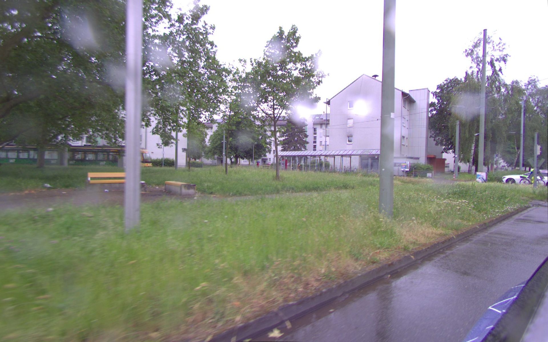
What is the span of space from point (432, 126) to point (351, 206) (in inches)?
2074

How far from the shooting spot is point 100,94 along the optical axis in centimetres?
1384

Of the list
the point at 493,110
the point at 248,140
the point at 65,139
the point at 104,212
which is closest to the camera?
the point at 104,212

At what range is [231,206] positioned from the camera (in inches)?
275

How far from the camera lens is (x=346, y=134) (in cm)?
4453

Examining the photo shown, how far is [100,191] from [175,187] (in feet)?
9.44

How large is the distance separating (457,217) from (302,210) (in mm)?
4053

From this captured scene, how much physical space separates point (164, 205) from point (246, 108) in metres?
12.5

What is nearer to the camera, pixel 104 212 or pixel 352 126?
pixel 104 212

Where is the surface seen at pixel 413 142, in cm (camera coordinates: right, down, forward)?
(2232, -388, 4427)

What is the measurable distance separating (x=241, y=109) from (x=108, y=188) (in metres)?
10.5

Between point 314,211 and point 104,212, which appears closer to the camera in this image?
point 104,212

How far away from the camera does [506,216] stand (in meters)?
8.44

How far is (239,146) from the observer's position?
50963 mm

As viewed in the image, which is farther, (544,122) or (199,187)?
(544,122)

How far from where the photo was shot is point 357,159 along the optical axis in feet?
143

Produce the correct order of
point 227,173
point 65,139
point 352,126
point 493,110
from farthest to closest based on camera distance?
point 352,126
point 493,110
point 227,173
point 65,139

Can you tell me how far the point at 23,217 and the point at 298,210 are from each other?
508cm

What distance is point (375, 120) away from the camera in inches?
1648

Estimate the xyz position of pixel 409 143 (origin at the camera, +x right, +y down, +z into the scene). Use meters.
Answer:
(21.65, -3.58, 44.13)

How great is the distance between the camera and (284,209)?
24.4ft

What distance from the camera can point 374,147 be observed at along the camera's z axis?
41.9 metres

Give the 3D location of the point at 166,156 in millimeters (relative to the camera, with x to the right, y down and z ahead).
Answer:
(-19956, -2159, 54557)
